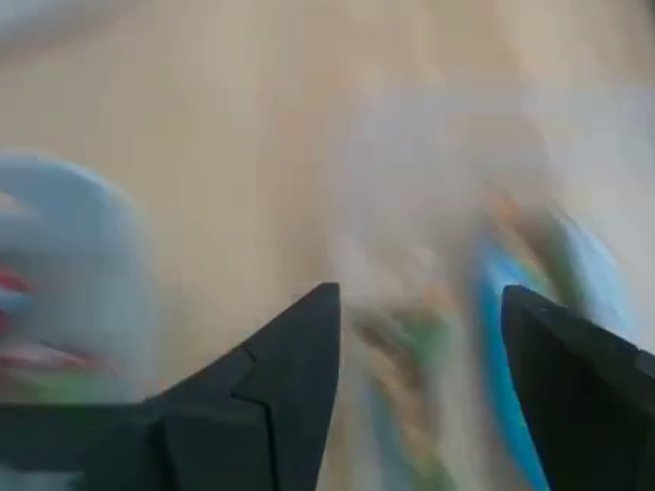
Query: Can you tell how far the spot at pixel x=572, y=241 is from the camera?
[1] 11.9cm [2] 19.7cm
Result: [2] 19.7cm
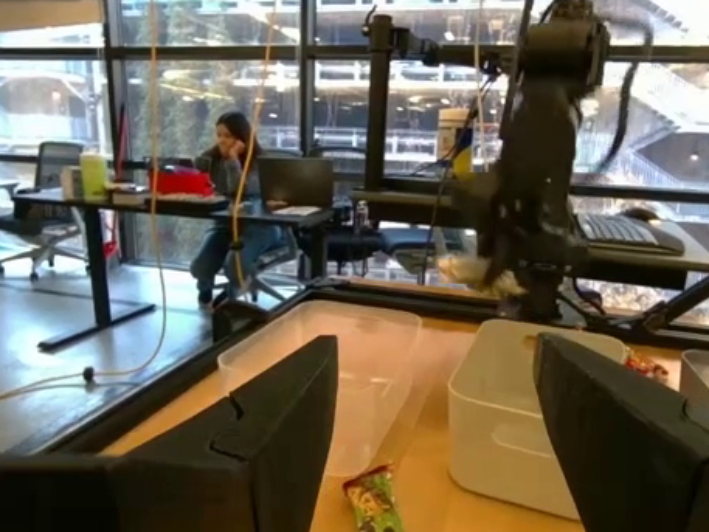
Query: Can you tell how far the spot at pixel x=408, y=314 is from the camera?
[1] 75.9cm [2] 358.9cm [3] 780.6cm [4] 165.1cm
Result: [1] 75.9cm
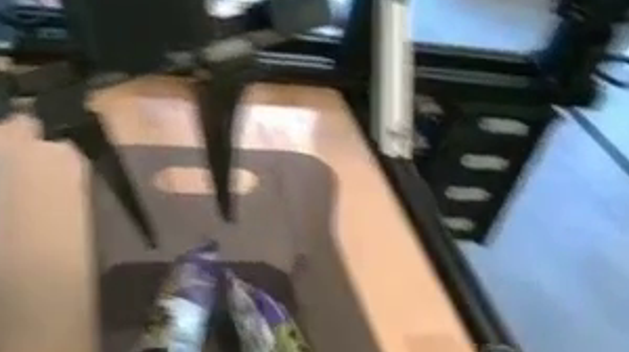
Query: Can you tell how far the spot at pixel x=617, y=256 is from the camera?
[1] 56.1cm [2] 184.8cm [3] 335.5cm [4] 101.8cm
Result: [2] 184.8cm
